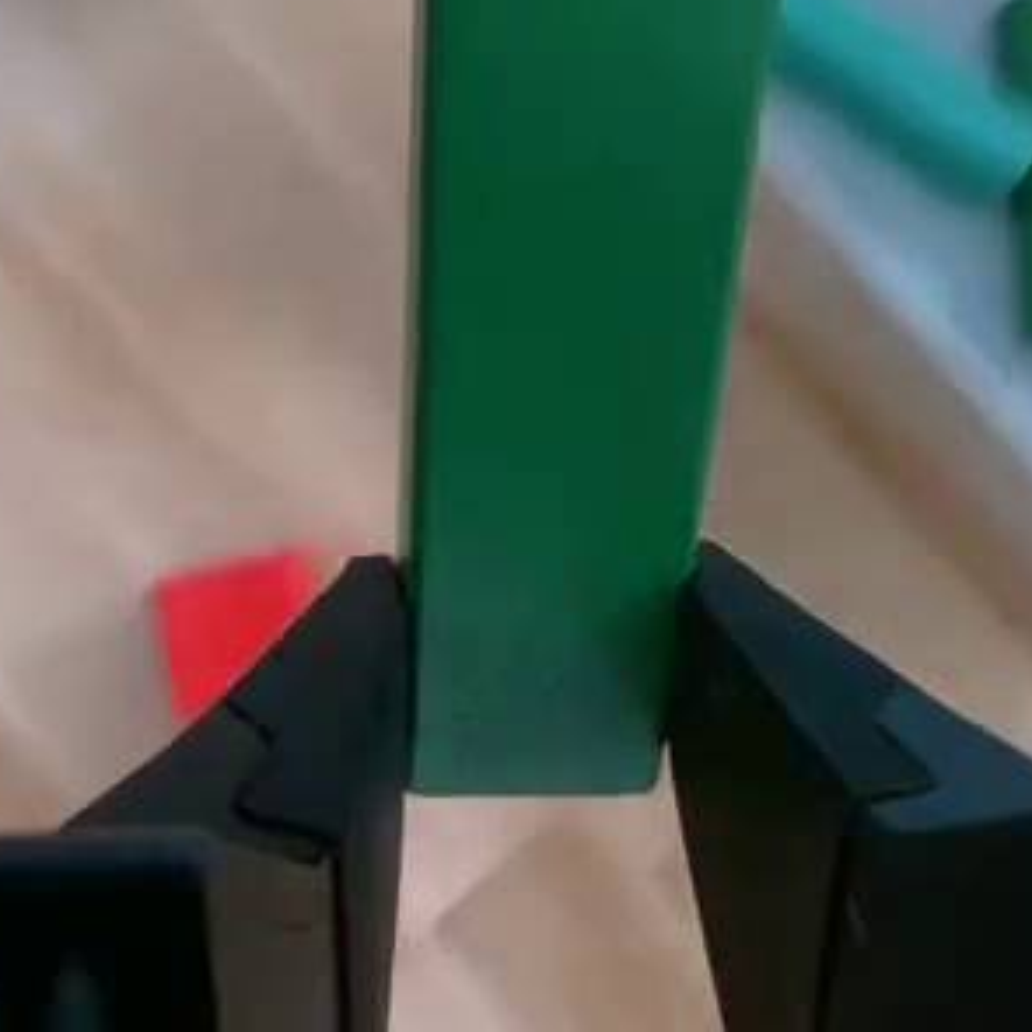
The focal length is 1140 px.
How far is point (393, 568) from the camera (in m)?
0.102
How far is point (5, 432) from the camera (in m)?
0.254
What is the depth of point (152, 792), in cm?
6.3
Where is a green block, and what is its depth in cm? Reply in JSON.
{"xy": [592, 22], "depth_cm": 8.1}
